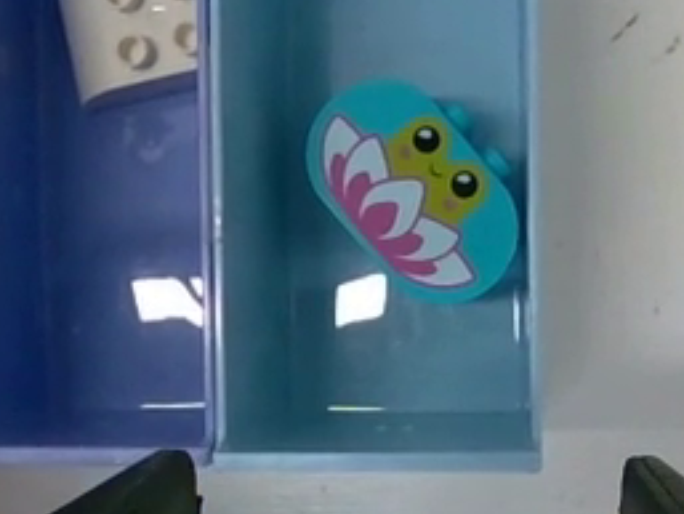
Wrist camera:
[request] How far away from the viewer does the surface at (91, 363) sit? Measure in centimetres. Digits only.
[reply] 31.5
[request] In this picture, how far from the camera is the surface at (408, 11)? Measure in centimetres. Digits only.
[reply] 30.5
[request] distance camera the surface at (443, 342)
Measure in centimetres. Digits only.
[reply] 29.9
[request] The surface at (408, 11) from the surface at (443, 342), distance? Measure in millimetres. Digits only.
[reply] 95
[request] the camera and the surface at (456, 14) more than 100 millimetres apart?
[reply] Yep
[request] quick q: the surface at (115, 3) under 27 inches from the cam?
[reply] Yep
